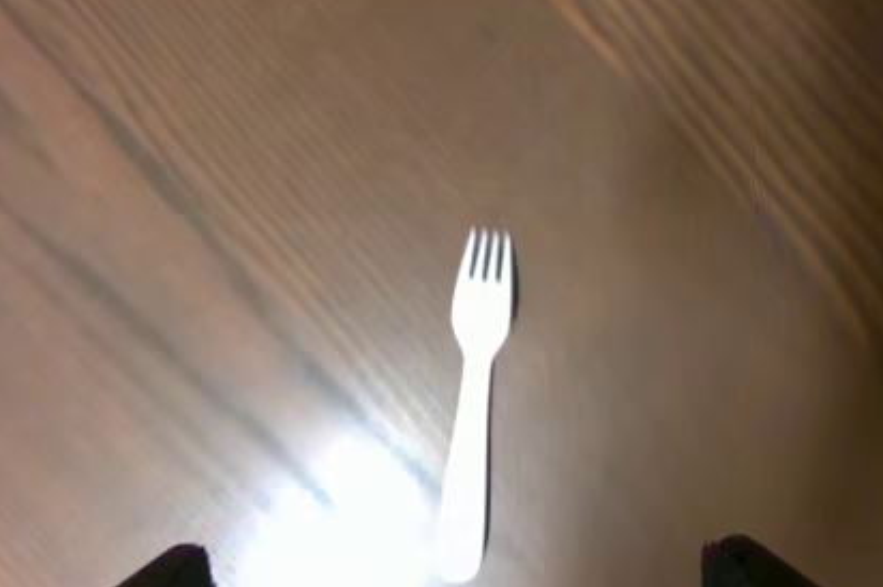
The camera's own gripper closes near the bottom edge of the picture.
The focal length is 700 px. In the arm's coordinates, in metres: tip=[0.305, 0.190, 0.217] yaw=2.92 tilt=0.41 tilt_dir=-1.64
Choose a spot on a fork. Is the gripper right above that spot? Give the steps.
Fork: pixel (483, 300)
Where the gripper would land: (511, 376)
Gap right in the image ≈ -0.013 m
Gap up in the image ≈ 0.035 m
Image right, in the arm's axes = (cos(yaw), sin(yaw)) = (cos(2.92), sin(2.92)) = (-0.976, 0.220)
Image up, in the arm's axes = (-sin(yaw), cos(yaw)) = (-0.220, -0.976)
Move = gap right × image right + gap up × image up = -0.013 × (-0.976, 0.220) + 0.035 × (-0.220, -0.976) = (0.005, -0.037) m
Target = tip + move = (0.305, 0.190) + (0.005, -0.037) = (0.310, 0.153) m
Length of the move = √(0.005² + (-0.037)²) = 0.037 m
Lined up (within 0.02 m)? 0.037 ≥ 0.02, so no
